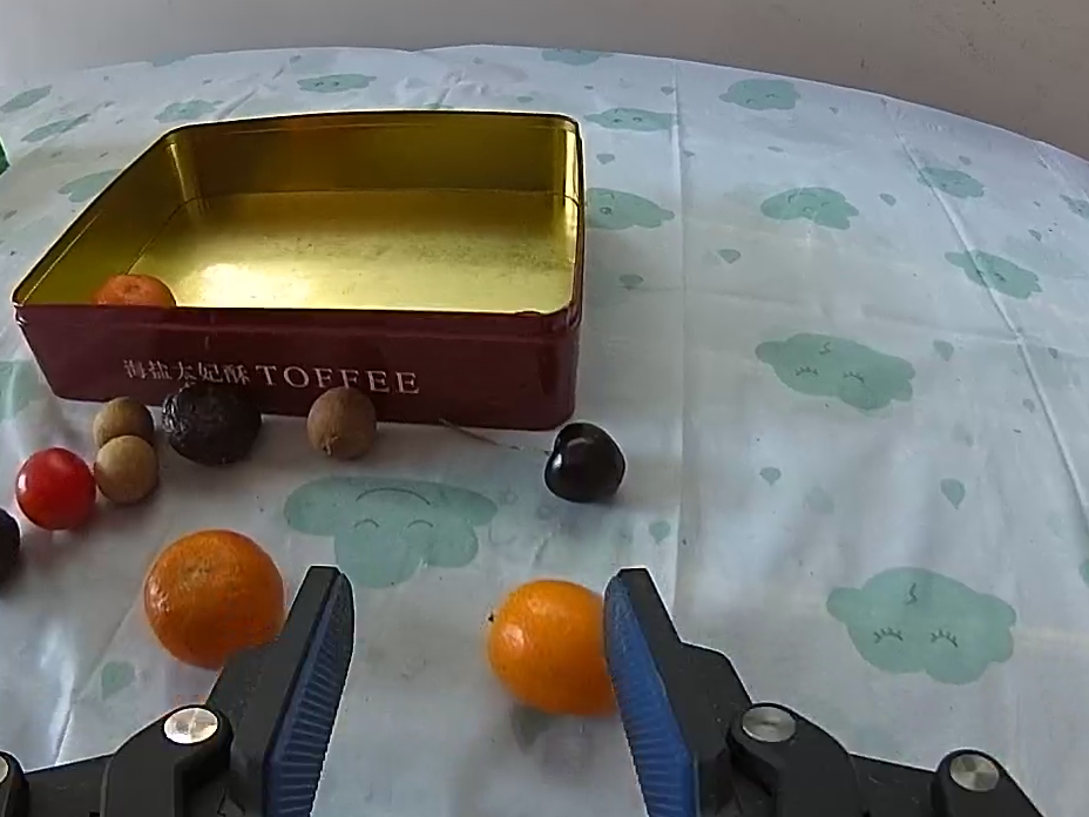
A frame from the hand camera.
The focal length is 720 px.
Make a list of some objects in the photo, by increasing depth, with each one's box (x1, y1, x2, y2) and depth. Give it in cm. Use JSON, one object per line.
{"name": "orange fruit", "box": [487, 580, 615, 715], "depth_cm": 17.4}
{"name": "orange fruit", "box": [142, 529, 284, 669], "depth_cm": 18.3}
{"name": "red cherry tomato", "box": [15, 447, 97, 531], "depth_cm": 22.2}
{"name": "dark wrinkled fruit", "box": [544, 423, 625, 502], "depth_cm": 22.9}
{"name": "small brown fruit", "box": [94, 434, 160, 505], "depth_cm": 23.3}
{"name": "small brown fruit", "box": [306, 386, 378, 460], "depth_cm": 24.5}
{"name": "dark wrinkled fruit", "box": [162, 380, 261, 466], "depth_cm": 24.5}
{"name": "small brown fruit", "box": [92, 397, 155, 448], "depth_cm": 24.9}
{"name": "orange fruit", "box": [93, 274, 176, 308], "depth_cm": 28.4}

